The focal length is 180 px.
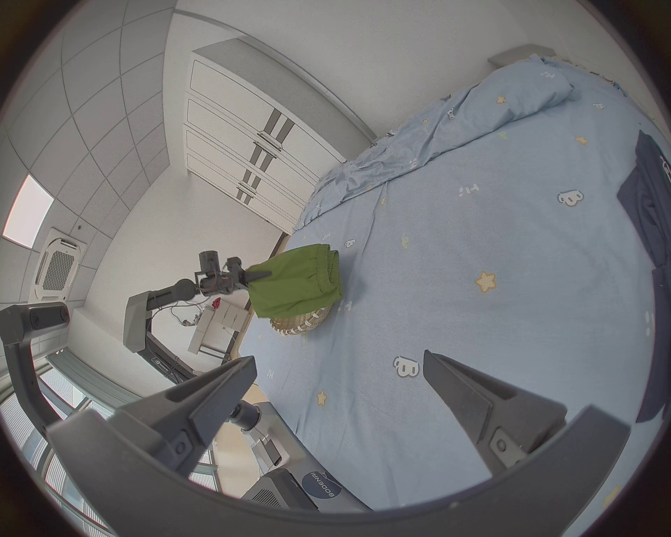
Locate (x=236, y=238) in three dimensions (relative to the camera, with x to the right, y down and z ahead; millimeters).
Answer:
(-1860, -573, 3152)

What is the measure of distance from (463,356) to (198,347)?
11.881ft

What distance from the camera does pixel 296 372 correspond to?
50.1cm

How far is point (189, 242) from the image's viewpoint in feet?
8.811

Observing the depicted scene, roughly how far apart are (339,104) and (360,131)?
0.307 m

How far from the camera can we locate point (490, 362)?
0.187 meters

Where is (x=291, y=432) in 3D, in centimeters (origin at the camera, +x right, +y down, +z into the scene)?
(-11.4, 43.7, 37.8)

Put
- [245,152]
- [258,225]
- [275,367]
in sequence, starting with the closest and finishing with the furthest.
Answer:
[275,367] → [245,152] → [258,225]

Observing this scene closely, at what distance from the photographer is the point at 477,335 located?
220 mm

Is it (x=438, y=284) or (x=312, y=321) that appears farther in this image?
(x=312, y=321)

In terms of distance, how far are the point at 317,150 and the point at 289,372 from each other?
1430 millimetres

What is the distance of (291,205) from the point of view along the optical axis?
1.971m

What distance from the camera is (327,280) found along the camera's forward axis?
477 mm

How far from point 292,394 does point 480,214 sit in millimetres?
656

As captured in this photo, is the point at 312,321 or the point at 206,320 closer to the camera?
the point at 312,321

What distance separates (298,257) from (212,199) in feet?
11.555

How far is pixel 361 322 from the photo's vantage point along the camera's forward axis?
418 mm

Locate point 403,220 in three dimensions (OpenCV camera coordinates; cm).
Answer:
(19.5, -13.6, 48.1)

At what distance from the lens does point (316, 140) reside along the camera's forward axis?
115.6 centimetres

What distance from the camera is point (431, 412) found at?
0.209 metres

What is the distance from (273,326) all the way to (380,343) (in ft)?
1.205

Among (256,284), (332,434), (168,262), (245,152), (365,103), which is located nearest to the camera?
(332,434)

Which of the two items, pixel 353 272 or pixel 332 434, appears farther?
pixel 353 272
